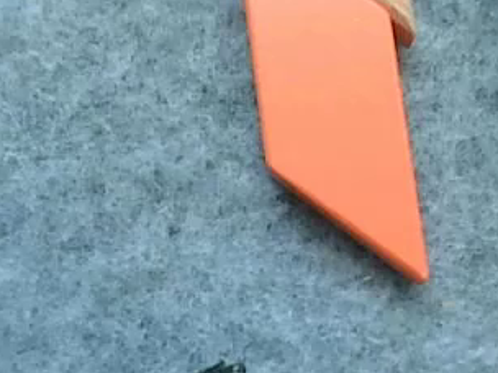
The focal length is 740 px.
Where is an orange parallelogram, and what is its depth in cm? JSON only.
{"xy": [331, 112], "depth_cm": 12.8}
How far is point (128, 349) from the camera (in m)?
0.135
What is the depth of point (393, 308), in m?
0.135
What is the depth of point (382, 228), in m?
0.127
